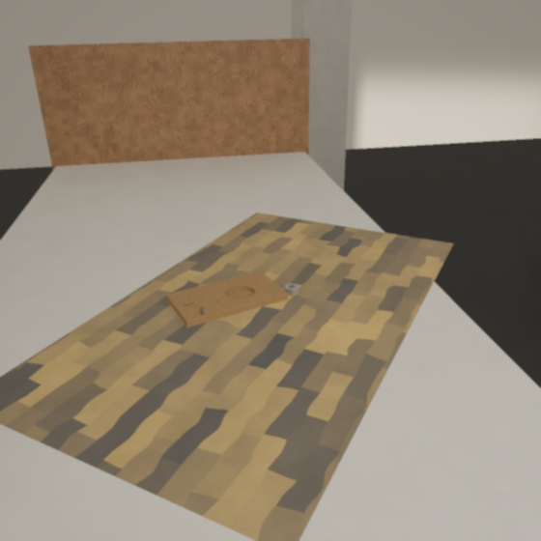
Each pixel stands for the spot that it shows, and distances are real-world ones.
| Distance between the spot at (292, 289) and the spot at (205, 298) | 129 millimeters |
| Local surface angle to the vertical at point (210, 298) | 90° |
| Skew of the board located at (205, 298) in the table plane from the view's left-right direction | 28° |
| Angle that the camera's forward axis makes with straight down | 64° |
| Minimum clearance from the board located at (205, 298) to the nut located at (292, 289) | 4 millimeters |
